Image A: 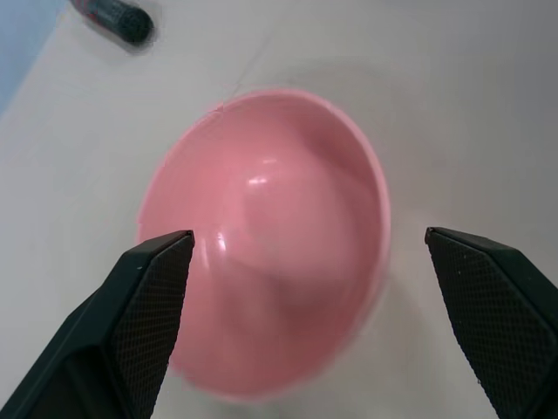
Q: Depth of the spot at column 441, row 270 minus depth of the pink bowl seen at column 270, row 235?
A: -11.2cm
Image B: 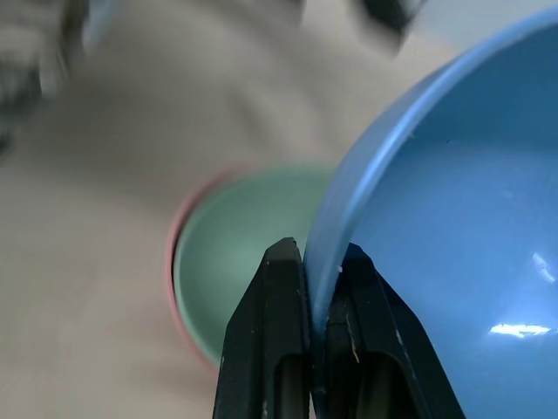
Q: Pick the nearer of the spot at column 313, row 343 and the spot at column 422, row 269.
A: the spot at column 313, row 343
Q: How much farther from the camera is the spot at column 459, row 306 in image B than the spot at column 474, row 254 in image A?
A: 5.4cm
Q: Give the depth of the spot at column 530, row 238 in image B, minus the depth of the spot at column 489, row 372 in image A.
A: 5.8cm
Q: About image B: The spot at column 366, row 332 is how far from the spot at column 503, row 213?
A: 9.8cm
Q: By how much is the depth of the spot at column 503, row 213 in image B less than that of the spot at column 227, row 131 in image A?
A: 7.7cm
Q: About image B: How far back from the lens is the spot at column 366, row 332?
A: 6.0cm
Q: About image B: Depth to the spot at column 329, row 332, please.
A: 6.3cm
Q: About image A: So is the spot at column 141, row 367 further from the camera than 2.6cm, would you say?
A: yep
